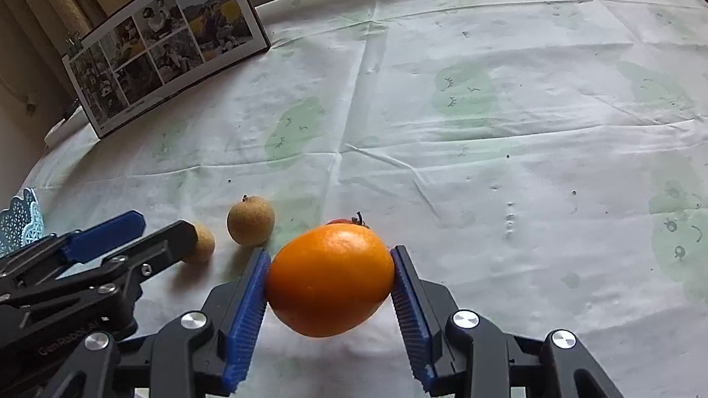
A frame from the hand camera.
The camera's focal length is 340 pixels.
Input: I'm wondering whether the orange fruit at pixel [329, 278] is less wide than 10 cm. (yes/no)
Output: Yes.
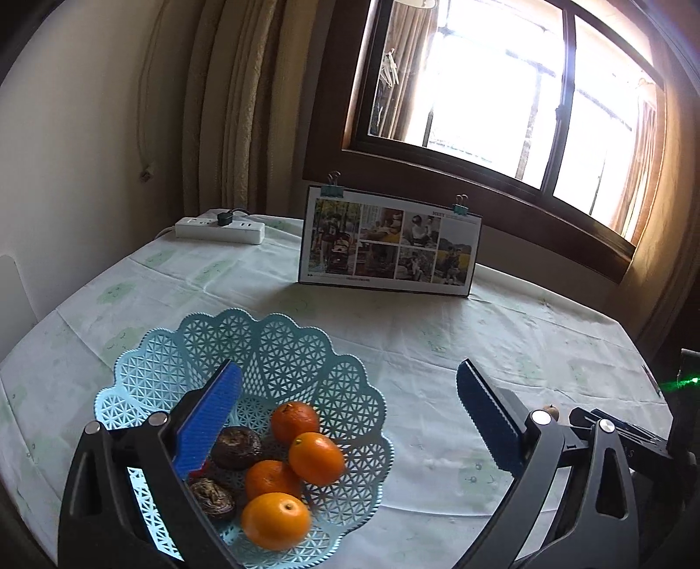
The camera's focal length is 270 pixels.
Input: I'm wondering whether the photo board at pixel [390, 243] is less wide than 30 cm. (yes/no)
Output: Yes.
